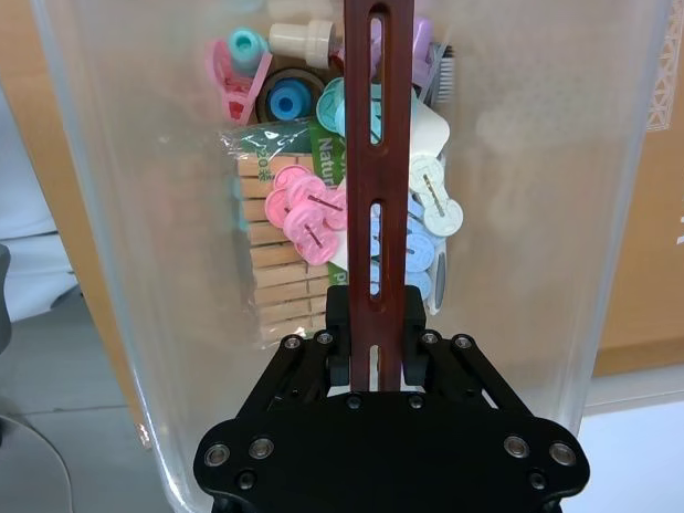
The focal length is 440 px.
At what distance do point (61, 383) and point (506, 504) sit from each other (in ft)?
3.584

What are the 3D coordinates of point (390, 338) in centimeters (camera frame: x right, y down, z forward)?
(1.8, 3.0, 16.0)

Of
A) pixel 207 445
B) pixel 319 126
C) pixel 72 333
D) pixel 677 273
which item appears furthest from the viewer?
pixel 72 333

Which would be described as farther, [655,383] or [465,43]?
[655,383]

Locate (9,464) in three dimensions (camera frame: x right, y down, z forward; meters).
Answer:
(-0.783, 0.490, 1.018)

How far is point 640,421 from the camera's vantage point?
0.377 metres

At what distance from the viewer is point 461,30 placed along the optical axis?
0.267 metres

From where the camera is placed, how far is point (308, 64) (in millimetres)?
263

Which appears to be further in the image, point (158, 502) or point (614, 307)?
point (158, 502)

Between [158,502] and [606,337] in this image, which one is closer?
[606,337]

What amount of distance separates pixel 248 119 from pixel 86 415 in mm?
991

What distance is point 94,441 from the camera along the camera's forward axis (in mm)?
1008

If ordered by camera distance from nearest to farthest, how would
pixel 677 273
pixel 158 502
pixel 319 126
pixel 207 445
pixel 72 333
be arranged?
pixel 207 445, pixel 319 126, pixel 677 273, pixel 72 333, pixel 158 502

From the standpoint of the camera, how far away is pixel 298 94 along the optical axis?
0.258 meters

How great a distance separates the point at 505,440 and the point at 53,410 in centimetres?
114.2

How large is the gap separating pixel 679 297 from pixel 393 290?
1.155 feet

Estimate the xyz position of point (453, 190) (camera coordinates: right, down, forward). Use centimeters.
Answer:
(8.2, -4.8, 31.7)

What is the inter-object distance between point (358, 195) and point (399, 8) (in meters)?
0.057

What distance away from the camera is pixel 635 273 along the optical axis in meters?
0.361

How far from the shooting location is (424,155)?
0.900ft

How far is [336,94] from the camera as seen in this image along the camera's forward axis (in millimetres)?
248

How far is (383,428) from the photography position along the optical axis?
114mm

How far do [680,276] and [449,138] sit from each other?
244 mm
